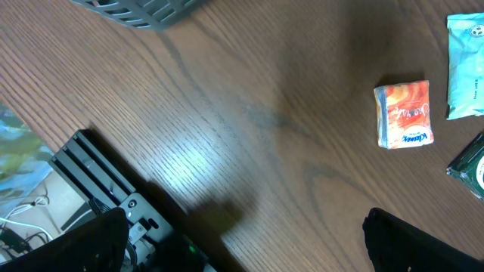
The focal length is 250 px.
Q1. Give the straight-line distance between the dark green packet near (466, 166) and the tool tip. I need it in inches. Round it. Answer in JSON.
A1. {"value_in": 13}

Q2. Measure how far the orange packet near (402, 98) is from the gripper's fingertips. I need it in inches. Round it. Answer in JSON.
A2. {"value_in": 10}

